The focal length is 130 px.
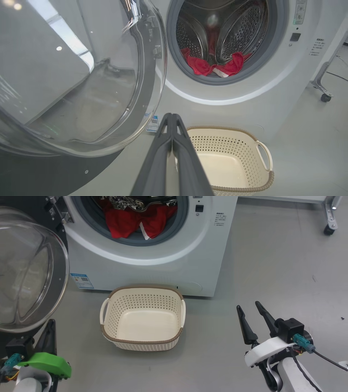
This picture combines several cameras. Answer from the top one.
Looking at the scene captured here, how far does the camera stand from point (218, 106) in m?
0.509

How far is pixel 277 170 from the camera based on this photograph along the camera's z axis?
1.736 ft

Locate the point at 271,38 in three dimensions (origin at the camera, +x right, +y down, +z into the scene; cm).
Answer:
(27.8, -18.9, 36.9)

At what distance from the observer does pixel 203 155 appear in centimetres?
57.6

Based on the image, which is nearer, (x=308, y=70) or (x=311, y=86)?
(x=308, y=70)

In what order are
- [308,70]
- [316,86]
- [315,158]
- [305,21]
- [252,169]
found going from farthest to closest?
[316,86] > [315,158] > [252,169] > [308,70] > [305,21]

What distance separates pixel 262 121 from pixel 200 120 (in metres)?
0.245

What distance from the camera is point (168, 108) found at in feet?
1.803

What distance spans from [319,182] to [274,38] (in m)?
0.581

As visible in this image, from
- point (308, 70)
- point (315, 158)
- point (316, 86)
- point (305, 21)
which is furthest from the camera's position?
point (316, 86)

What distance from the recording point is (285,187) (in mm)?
474

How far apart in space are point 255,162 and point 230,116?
18.3 cm

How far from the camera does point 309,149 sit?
60.3 centimetres

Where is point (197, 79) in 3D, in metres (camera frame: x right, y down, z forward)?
(0.081, -0.090, 0.474)

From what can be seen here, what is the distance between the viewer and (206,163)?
554 mm

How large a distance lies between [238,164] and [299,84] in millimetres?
364

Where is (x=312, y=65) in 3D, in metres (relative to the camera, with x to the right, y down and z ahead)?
(0.413, -0.119, 0.375)

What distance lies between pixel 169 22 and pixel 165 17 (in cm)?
1.8

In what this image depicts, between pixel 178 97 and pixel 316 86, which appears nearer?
pixel 178 97

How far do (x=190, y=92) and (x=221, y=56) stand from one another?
37.7cm

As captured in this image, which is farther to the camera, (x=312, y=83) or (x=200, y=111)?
(x=312, y=83)

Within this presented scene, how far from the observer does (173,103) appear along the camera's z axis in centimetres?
53.0

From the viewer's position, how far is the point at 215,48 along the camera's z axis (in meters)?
0.723
